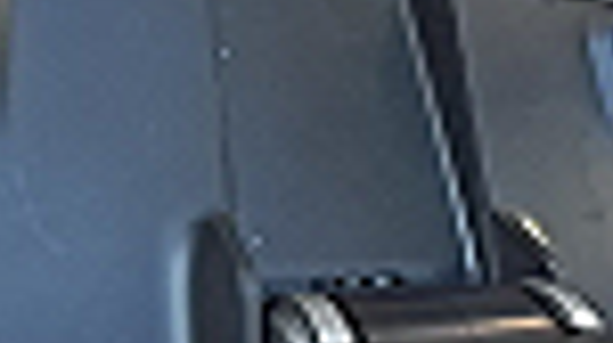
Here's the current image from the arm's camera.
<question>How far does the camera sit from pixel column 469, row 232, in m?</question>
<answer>Around 0.547 meters.</answer>
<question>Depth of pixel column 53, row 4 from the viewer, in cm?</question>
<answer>Around 44.6 centimeters.</answer>
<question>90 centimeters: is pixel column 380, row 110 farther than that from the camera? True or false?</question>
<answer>False.</answer>
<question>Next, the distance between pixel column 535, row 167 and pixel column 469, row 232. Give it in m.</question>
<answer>Around 0.078 meters.</answer>
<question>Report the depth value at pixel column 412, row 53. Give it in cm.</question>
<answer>Around 58.2 centimeters.</answer>
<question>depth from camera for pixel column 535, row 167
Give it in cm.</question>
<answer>Around 57.5 centimeters.</answer>
